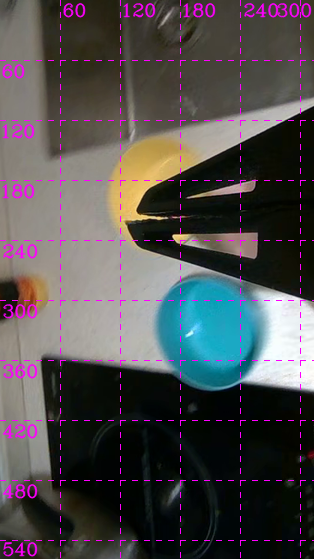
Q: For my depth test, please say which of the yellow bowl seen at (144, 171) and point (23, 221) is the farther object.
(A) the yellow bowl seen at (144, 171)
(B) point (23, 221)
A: B
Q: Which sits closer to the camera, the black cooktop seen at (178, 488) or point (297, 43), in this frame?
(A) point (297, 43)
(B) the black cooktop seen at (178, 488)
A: A
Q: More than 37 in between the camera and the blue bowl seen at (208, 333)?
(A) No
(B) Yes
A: A
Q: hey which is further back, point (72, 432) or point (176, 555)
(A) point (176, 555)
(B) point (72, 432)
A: B
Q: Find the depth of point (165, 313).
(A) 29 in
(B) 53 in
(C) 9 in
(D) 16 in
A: D
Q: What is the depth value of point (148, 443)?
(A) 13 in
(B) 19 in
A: B
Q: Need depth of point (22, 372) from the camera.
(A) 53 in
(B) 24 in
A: B
